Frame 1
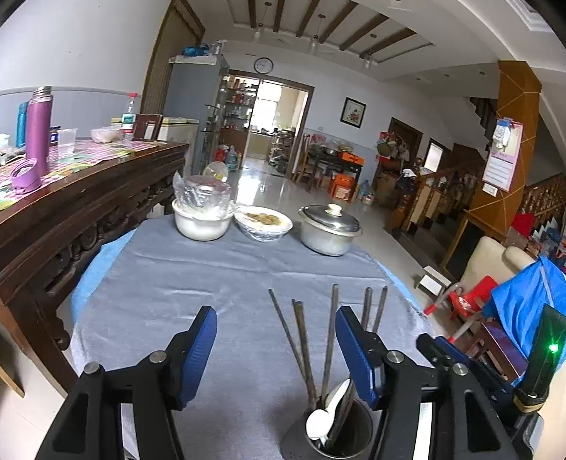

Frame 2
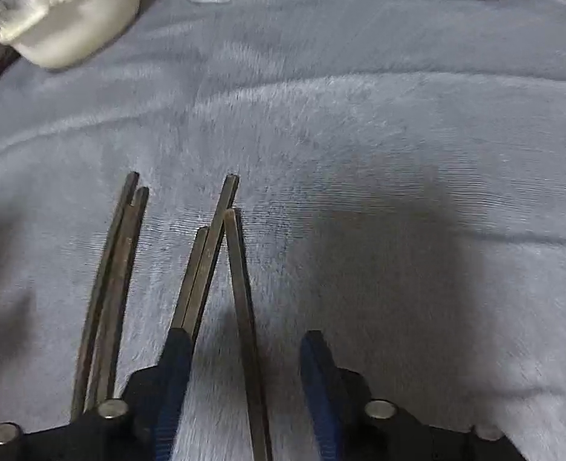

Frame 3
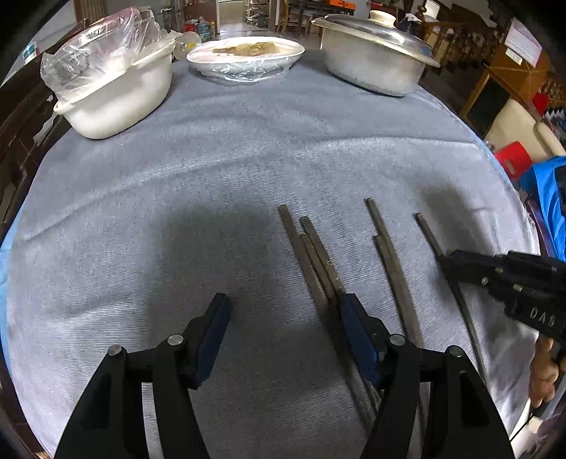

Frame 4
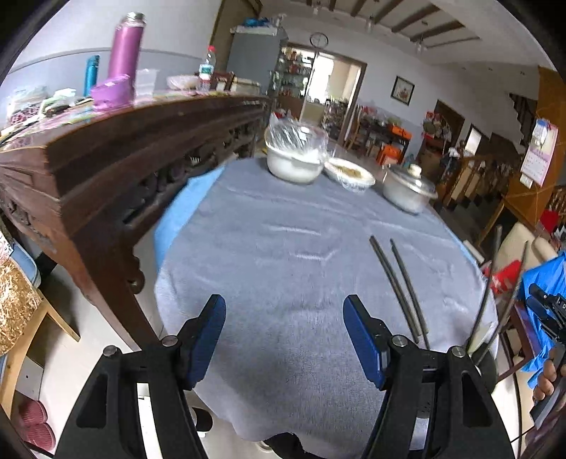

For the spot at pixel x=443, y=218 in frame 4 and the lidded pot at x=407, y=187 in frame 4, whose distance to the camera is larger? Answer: spot at pixel x=443, y=218 in frame 4
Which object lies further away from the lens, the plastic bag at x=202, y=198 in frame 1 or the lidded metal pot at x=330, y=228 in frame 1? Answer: lidded metal pot
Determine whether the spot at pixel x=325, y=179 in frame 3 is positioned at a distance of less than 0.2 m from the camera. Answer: Yep
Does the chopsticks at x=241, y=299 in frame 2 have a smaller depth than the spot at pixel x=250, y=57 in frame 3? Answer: Yep
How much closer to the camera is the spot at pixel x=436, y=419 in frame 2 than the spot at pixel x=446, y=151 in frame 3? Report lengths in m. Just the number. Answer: 0.10
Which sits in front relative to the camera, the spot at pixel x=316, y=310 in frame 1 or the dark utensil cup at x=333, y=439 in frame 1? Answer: dark utensil cup at x=333, y=439 in frame 1
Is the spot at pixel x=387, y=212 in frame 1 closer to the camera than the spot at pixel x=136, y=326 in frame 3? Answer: Nope
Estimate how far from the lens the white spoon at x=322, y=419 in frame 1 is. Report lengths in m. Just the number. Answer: 0.17
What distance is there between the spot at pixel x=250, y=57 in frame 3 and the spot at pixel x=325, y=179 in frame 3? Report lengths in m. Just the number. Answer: 0.23
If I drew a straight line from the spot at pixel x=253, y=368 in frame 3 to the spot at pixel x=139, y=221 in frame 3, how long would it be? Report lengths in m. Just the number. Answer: 0.13
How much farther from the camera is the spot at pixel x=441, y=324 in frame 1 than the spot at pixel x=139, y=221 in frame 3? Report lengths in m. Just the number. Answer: 1.35
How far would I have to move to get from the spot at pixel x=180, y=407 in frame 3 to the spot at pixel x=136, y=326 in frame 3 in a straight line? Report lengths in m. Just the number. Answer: 0.09
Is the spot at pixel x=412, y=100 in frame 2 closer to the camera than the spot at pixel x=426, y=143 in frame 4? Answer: Yep
